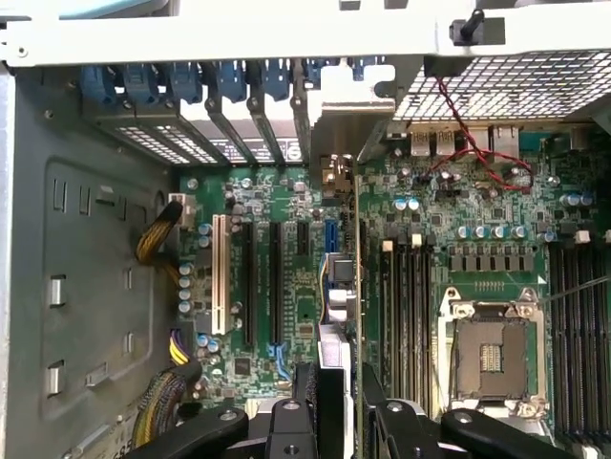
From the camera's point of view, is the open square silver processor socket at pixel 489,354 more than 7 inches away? Yes
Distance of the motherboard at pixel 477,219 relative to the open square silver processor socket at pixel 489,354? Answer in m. It comes to 0.099 meters.
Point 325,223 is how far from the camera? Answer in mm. Roughly 277 millimeters from the viewpoint.
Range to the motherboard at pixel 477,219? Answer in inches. It's about 10.9 inches away.
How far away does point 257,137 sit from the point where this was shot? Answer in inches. I'd say 8.6 inches.
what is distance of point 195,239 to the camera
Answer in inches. Its depth is about 11.3 inches.
